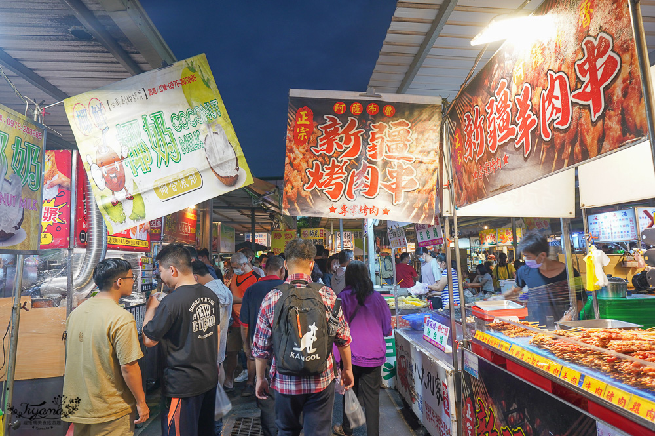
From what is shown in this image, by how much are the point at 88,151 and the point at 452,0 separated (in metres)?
3.39

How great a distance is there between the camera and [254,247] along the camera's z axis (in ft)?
49.7

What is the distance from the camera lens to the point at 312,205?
3.74 metres

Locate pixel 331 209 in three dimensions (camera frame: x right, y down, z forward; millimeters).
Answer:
(36, -86, 3725)

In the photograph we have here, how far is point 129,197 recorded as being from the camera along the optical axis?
3.26 meters

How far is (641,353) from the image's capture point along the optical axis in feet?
6.83

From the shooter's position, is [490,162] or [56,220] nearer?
[490,162]

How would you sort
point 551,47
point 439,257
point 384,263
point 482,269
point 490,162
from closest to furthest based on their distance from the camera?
point 551,47 < point 490,162 < point 439,257 < point 482,269 < point 384,263

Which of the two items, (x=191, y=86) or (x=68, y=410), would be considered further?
(x=191, y=86)

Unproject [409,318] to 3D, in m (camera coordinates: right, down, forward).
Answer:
(1.25, 1.53, 5.59)

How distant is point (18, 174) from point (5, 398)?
1.78 metres

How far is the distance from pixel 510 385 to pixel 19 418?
473 cm

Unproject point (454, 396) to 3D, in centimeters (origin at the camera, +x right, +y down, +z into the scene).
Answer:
(122, 171, 354)

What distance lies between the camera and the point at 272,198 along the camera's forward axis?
11188 mm

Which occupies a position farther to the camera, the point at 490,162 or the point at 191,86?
the point at 191,86

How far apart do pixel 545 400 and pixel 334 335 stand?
4.72 ft

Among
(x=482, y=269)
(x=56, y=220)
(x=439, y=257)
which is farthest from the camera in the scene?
(x=482, y=269)

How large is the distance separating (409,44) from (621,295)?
3.84 metres

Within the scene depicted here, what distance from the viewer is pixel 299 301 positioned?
107 inches

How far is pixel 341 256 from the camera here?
7199 mm

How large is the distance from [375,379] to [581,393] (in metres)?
2.45

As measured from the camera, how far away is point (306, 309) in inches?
105

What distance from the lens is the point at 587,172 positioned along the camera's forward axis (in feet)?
13.1
